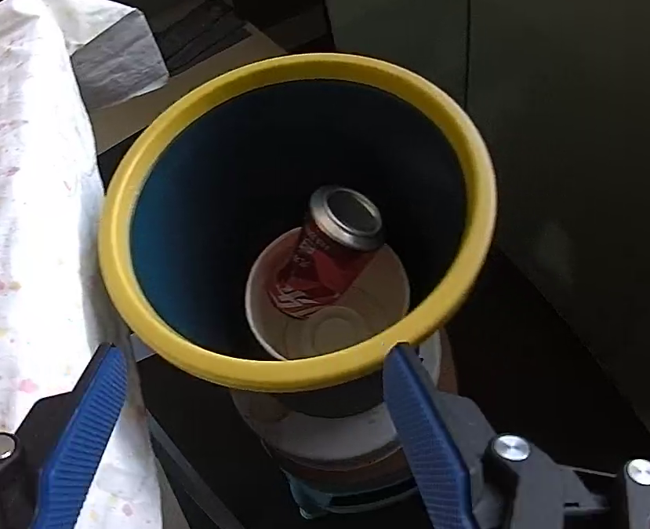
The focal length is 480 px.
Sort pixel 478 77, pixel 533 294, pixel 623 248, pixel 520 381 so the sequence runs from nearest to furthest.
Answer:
pixel 623 248
pixel 478 77
pixel 520 381
pixel 533 294

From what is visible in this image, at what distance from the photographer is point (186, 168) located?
1.087ft

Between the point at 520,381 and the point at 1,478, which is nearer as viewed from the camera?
the point at 1,478

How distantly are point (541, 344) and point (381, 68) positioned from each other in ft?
2.256

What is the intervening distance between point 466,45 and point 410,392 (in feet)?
2.055

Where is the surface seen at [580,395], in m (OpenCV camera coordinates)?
(0.465, 0.237, 0.757)

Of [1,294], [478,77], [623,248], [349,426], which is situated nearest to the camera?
[1,294]

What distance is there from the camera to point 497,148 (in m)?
0.690

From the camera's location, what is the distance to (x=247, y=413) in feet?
1.487

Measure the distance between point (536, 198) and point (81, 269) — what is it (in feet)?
2.067

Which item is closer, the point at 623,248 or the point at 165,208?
the point at 165,208

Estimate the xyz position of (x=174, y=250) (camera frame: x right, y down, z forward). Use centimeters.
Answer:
(-10.8, -0.9, 33.6)

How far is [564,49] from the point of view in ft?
1.474

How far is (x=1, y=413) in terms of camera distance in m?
0.167

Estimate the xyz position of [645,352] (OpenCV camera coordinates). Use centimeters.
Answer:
(47.3, 13.4, 58.3)

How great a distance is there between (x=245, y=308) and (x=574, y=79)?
432 mm

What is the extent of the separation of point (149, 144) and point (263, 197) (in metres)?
0.112

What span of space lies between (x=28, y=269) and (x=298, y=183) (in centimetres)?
22.7

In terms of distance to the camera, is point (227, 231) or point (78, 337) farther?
point (227, 231)

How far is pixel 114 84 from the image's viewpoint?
1.742ft

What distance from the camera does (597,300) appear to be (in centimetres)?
65.1

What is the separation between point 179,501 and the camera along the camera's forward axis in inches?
31.60

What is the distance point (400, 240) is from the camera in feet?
1.240
